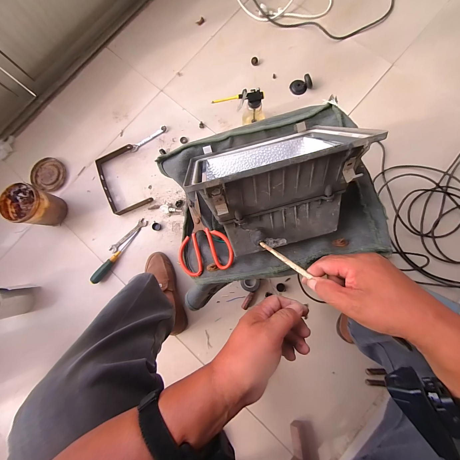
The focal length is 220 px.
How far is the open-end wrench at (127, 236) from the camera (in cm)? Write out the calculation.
Opposite edges: (110, 251), (146, 220)
True span parallel to the image plane ≈ 16.5 cm
Apparent span = √((146 - 110)² + (251 - 220)²) = 48 px
Depth = focal length × true span / apparent span = 220 × 16.5 / 48 = 75.6 cm
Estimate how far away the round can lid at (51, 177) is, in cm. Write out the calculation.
Opposite edges: (29, 175), (67, 175)
True span parallel to the image plane ≈ 14.0 cm
Apparent span = 67 - 29 = 38 px
Depth = focal length × true span / apparent span = 220 × 14.0 / 38 = 81.1 cm
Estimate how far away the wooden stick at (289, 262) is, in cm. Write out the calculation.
Opposite edges: (259, 242), (311, 278)
True span parallel to the image plane ≈ 9.0 cm
Apparent span = √((311 - 259)² + (278 - 242)²) = 63 px
Depth = focal length × true span / apparent span = 220 × 9.0 / 63 = 31.4 cm
